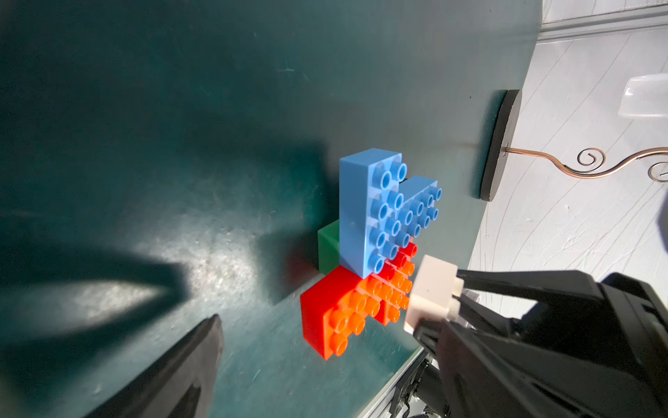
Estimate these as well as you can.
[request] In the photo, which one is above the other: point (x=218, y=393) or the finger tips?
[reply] The finger tips appear above point (x=218, y=393) in the photo.
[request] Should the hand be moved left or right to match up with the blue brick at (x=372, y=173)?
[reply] Right for the blue brick at (x=372, y=173).
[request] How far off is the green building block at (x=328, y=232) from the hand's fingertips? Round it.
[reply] Close to 0.06 m.
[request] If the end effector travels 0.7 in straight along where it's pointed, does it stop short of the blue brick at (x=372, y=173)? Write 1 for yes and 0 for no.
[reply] 1
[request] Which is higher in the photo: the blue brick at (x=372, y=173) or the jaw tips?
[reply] In the photo, the blue brick at (x=372, y=173) appears higher than the jaw tips.
